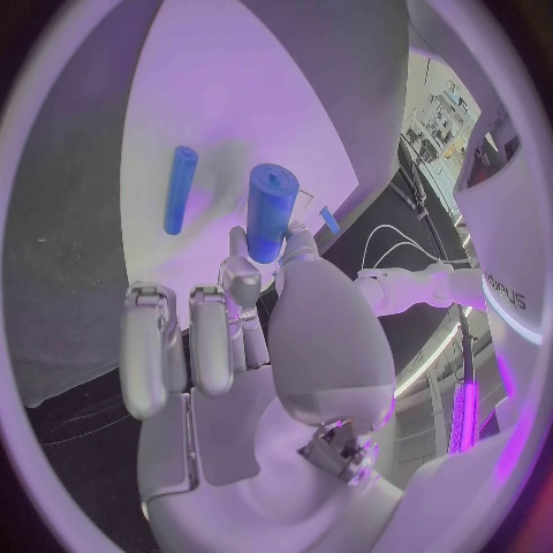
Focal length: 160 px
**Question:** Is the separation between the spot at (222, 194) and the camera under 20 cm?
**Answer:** Yes.

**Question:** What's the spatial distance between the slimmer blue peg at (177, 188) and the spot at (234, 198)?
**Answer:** 6.5 cm.

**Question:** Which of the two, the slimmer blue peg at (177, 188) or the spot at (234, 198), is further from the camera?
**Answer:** The spot at (234, 198).

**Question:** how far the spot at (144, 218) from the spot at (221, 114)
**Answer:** 7.7 cm.

